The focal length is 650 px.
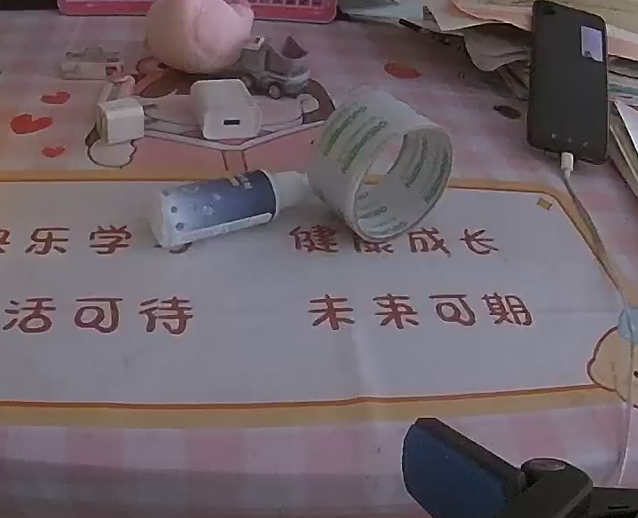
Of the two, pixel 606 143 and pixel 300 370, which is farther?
pixel 606 143

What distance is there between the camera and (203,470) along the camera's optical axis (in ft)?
0.884

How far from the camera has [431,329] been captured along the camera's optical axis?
1.181ft

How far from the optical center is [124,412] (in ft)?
0.934

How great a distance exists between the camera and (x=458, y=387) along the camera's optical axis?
1.081 feet

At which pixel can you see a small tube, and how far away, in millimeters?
(223,207), 374 millimeters

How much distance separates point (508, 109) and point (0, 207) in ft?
1.509

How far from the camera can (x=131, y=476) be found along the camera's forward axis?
0.865 feet

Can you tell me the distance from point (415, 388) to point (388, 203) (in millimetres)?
149

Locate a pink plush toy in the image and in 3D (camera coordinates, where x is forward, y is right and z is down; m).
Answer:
(200, 27), at (0.517, -0.092, -0.190)

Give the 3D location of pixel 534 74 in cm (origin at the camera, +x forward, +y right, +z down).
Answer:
(54.8, 19.4, -15.8)

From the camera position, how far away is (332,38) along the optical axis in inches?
27.21

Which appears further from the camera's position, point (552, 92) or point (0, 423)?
point (552, 92)

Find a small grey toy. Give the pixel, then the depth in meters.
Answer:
(276,67), 0.541 meters

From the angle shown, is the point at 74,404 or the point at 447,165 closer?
the point at 74,404

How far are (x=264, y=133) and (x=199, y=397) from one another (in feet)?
0.846

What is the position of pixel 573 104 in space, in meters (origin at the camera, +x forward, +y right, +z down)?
(0.538, 0.226, -0.131)

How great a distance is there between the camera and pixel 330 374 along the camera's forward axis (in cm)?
32.3

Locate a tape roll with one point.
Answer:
[387,169]

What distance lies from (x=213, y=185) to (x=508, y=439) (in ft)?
0.698

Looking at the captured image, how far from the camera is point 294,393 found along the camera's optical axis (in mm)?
310
